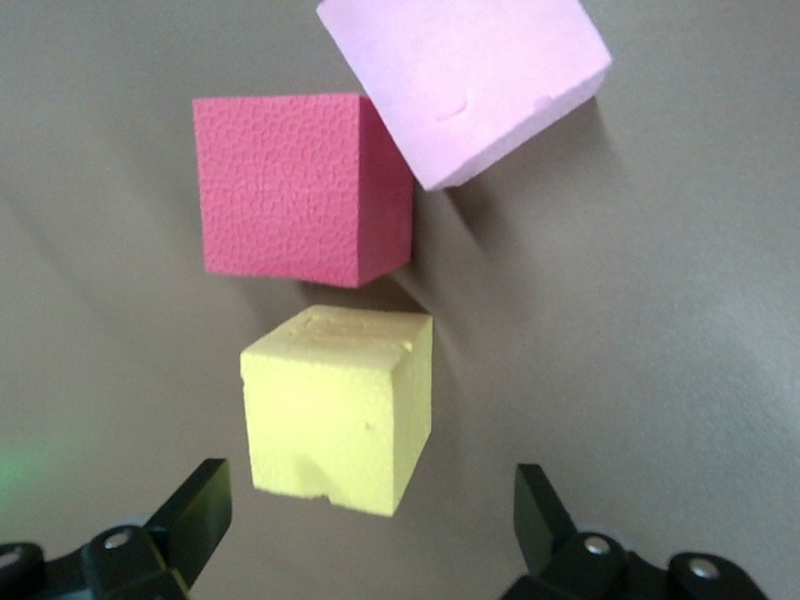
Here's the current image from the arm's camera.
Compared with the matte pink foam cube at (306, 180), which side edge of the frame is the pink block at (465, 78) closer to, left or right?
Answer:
right
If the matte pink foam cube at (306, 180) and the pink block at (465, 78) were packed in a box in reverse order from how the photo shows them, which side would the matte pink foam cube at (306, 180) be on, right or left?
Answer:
right
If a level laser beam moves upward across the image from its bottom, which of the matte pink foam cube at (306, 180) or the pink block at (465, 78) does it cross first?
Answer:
the matte pink foam cube
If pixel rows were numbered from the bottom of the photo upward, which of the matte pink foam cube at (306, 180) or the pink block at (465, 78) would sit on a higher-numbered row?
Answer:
the pink block
